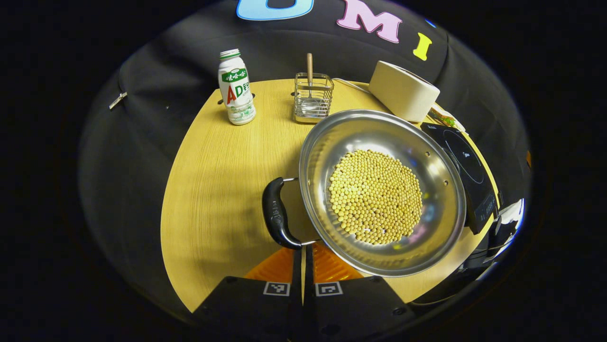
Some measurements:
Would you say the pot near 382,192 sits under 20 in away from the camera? yes
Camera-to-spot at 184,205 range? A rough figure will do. 8 in
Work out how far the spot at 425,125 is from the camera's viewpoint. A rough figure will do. 11 in
